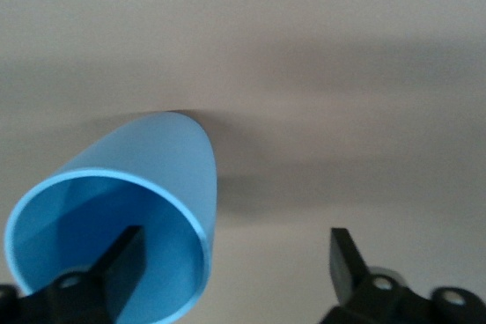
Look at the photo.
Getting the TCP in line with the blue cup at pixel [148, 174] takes 32 mm left and 41 mm up.
